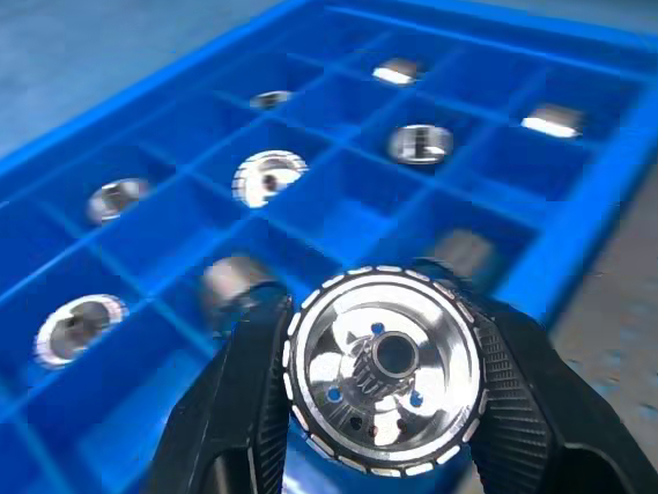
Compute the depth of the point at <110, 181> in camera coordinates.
9.7 inches.
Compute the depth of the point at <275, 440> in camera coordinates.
2.9 inches.
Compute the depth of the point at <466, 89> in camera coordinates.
11.2 inches.
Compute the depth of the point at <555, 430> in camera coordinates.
2.4 inches.
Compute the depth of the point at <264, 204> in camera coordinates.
8.0 inches.
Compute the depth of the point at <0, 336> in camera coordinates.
7.2 inches.
